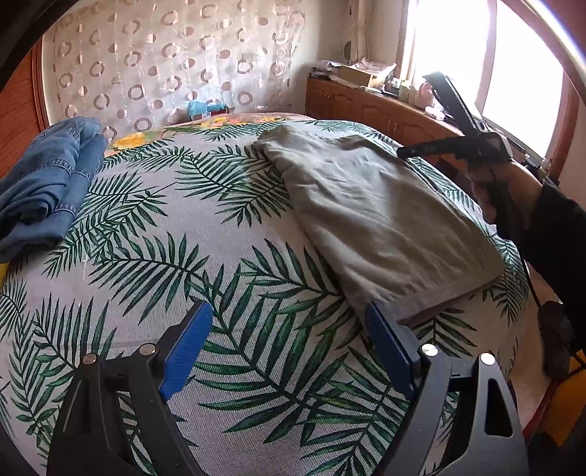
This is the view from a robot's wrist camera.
can see the palm-leaf bedsheet ... Y
camera depth of the spot at pixel (123, 289) ... 0.127 metres
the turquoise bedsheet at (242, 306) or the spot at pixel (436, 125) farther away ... Not in the image
